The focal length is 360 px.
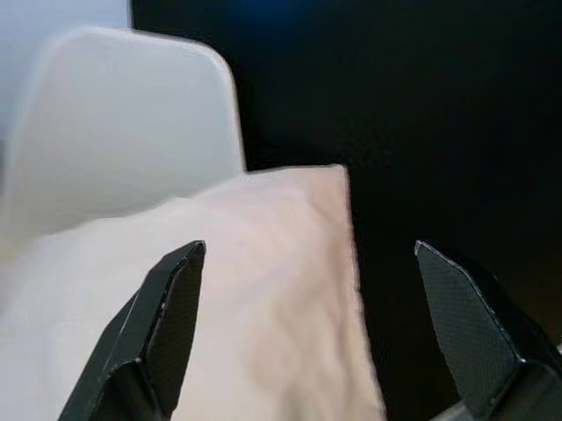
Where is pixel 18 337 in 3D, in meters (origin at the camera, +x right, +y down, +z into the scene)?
(-0.186, 0.093, 0.252)

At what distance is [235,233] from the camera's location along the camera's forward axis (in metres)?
0.328

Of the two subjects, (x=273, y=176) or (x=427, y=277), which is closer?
(x=427, y=277)

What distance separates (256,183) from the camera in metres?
0.393

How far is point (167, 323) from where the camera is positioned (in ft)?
0.253

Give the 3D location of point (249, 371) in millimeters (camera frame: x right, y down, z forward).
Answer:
(-20, 106, 227)

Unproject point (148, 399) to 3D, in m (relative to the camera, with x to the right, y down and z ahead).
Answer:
(-0.026, 0.038, 0.070)

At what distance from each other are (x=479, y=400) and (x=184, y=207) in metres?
0.318

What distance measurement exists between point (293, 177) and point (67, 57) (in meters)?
0.326

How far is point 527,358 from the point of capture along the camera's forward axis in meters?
0.065

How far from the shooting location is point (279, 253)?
310mm

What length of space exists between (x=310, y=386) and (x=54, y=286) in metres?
0.213

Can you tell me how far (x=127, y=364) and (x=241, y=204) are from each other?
29.8 centimetres

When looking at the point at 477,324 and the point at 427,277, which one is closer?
the point at 477,324

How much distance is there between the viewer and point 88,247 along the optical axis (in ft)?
1.020

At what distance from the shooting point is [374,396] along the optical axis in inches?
11.01

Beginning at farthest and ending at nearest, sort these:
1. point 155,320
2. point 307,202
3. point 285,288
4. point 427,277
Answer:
point 307,202 > point 285,288 > point 427,277 > point 155,320

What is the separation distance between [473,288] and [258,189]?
311mm

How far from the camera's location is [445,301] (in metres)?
0.092

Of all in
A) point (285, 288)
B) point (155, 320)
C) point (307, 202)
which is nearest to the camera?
point (155, 320)

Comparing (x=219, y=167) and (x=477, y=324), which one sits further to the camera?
(x=219, y=167)

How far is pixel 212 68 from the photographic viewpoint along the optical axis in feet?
1.426

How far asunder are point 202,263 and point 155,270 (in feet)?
0.062
